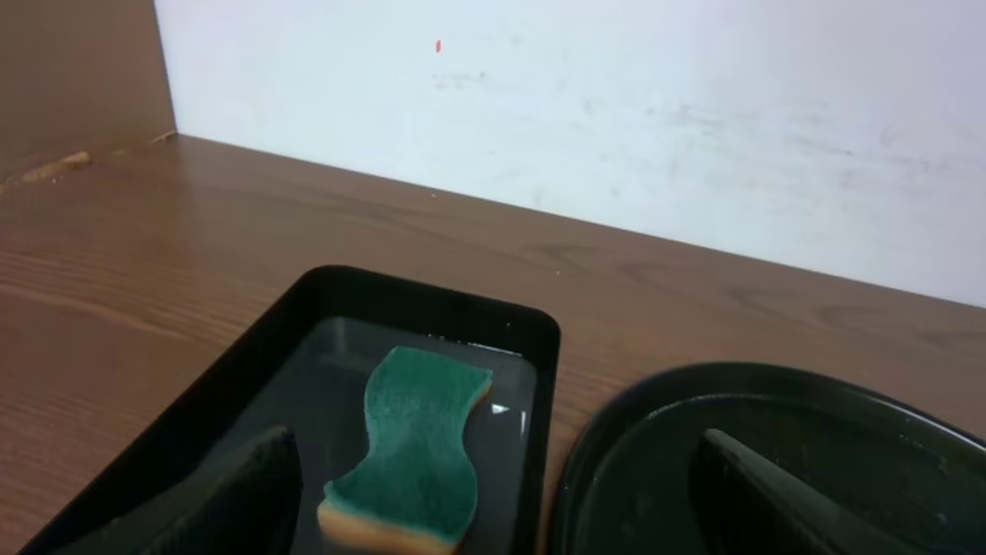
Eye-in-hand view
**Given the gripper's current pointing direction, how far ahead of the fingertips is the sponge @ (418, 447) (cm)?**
12.4 centimetres

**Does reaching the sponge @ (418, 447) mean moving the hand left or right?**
Left

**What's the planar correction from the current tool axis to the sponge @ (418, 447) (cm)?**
Left: 4.0 centimetres / down: 12.2 centimetres

